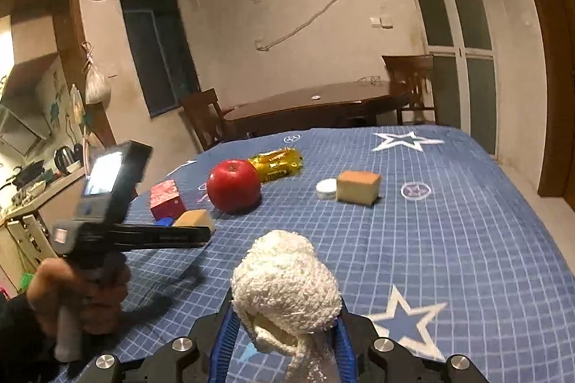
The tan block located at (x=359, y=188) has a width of 4.7 cm.
